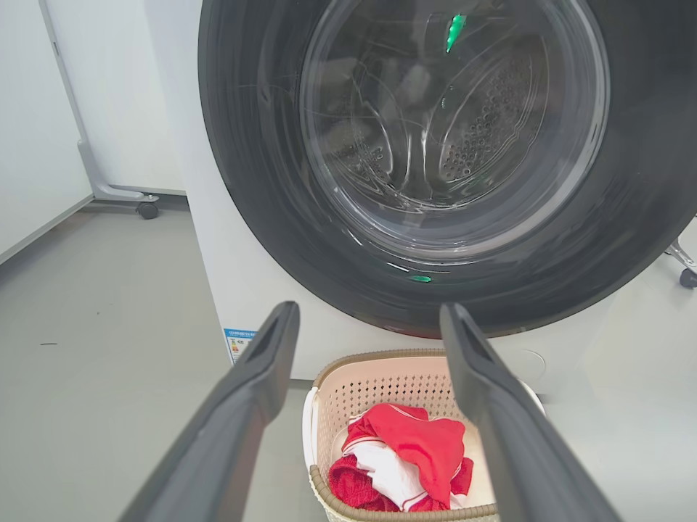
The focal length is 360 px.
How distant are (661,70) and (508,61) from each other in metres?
0.133

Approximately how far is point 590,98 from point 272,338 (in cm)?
39.9

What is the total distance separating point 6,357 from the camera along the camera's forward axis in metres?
0.691

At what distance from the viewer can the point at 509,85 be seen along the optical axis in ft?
1.200

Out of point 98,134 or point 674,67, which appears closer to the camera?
point 674,67

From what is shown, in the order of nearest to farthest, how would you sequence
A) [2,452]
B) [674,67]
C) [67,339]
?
[674,67] < [2,452] < [67,339]

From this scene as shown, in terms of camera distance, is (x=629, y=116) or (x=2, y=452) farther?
(x=2, y=452)

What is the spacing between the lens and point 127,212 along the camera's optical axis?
1.246 meters

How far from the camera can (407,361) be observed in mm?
521

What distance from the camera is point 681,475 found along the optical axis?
1.597ft

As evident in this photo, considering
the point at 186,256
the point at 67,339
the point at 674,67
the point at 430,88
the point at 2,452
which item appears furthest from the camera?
the point at 186,256

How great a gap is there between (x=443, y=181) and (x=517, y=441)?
412 millimetres

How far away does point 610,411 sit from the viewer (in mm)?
592

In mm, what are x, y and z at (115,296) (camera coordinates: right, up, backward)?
(-539, -84, -857)

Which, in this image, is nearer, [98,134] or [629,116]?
[629,116]

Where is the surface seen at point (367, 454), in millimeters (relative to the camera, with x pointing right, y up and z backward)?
(25, -253, -447)

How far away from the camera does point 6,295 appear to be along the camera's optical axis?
0.853 metres

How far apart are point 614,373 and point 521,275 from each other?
1.607 ft

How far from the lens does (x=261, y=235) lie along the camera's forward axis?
16.97 inches

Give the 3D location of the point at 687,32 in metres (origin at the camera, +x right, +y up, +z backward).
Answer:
(0.268, 0.184, -0.255)

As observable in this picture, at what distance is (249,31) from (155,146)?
0.891m

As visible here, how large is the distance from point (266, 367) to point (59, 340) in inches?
34.26

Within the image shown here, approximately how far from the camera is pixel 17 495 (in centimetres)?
47.5
